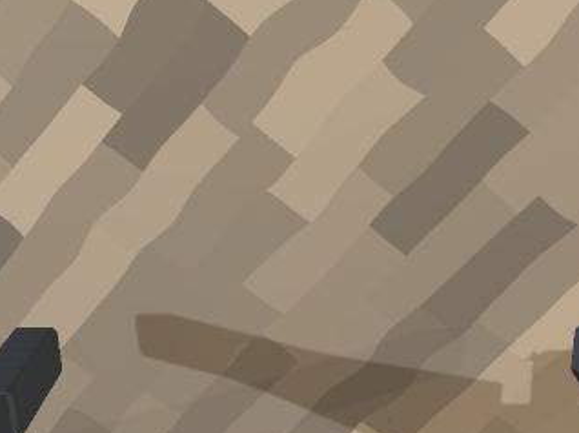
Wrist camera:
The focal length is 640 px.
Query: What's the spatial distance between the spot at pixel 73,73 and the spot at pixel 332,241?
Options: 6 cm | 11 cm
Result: 6 cm
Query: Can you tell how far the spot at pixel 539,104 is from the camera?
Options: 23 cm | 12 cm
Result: 12 cm
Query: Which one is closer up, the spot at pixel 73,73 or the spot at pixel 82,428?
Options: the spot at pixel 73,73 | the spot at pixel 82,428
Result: the spot at pixel 73,73
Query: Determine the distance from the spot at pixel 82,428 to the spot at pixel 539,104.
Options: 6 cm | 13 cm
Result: 13 cm
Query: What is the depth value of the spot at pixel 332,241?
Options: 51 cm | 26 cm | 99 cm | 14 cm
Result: 14 cm
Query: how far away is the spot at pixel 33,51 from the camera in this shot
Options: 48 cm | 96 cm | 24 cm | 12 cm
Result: 12 cm
